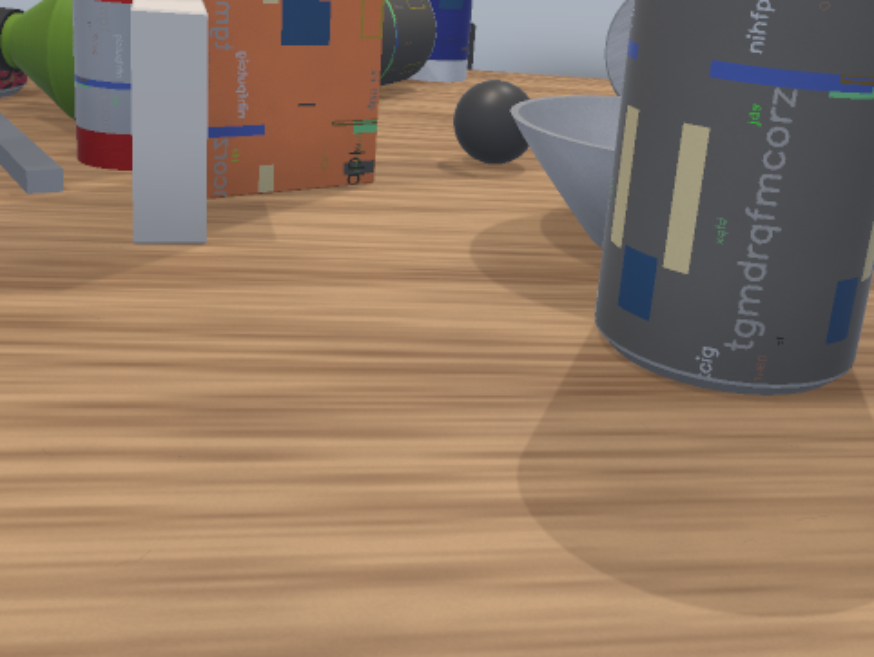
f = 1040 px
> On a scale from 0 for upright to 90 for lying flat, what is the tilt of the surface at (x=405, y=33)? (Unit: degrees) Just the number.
5
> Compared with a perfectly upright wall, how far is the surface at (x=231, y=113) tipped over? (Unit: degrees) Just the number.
0
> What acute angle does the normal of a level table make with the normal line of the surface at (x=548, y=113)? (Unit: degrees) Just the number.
56
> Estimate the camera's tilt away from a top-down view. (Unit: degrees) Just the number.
68
